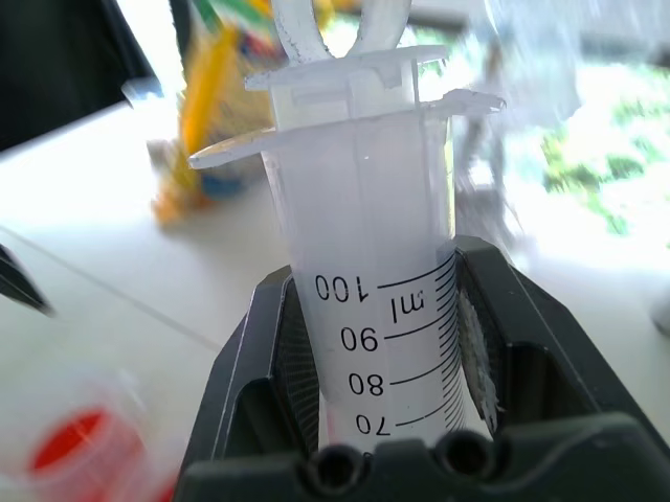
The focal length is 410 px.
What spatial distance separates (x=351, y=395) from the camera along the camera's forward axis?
84mm

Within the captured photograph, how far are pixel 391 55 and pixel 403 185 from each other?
0.067ft

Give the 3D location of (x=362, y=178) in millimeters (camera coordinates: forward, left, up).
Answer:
(68, -5, 12)

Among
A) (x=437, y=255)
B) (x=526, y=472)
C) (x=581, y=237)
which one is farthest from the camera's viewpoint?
(x=581, y=237)

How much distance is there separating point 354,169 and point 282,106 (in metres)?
0.016

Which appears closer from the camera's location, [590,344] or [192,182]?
[590,344]

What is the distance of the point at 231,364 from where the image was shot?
6.5 cm

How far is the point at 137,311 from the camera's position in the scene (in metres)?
0.343

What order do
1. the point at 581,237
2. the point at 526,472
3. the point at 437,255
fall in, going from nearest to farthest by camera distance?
1. the point at 526,472
2. the point at 437,255
3. the point at 581,237

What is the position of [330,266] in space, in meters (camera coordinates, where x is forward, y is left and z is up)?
(0.074, 0.000, -0.003)

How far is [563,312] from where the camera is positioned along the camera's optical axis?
65 millimetres

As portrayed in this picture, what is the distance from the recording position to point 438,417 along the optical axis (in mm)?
87

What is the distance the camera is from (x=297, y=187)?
2.81 inches

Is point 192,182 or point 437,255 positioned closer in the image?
point 437,255

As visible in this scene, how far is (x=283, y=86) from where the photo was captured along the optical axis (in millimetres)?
68

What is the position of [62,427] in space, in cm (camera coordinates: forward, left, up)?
(24.2, 15.9, -10.4)

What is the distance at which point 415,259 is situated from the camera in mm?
73

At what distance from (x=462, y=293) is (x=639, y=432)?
0.110ft

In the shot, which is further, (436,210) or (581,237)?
(581,237)

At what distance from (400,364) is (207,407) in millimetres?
36

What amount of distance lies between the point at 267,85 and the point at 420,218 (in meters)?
0.034

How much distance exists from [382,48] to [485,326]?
0.049 meters

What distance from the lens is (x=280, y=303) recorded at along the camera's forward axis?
7.6cm
